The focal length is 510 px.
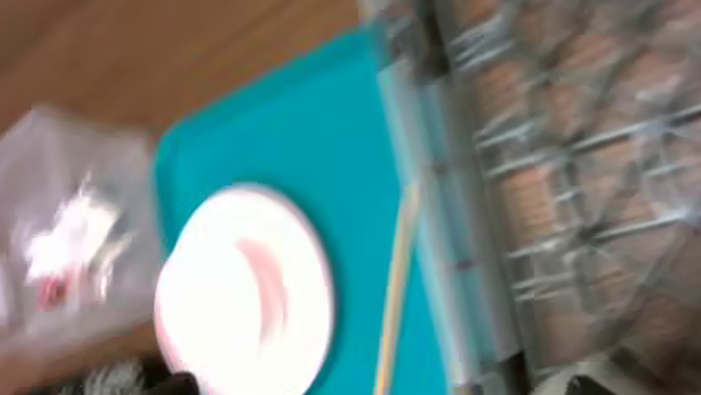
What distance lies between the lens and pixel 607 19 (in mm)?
290

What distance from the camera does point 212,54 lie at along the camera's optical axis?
1.591 feet

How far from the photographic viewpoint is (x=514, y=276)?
1.004 feet

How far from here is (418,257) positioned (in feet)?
1.171

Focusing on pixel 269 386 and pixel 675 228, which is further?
pixel 269 386

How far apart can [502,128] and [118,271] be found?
35.4 cm

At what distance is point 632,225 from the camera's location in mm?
279

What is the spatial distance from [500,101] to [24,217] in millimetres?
616

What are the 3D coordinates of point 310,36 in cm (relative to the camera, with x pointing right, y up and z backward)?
(-3.2, 12.9, -41.8)

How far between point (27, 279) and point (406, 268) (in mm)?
554

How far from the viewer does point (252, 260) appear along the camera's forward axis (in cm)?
41.4

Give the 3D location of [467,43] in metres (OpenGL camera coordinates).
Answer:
(0.076, 0.100, -0.331)

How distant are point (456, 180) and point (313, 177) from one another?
6.29 inches

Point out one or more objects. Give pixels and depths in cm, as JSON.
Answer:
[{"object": "plate", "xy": [245, 299], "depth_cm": 39.1}, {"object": "chopstick", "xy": [392, 312], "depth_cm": 36.7}]

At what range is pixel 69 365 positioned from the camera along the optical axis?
61.7 centimetres

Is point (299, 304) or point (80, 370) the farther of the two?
point (80, 370)

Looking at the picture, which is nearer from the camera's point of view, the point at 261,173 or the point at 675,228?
the point at 675,228

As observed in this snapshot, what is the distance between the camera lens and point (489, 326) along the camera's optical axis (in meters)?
0.264
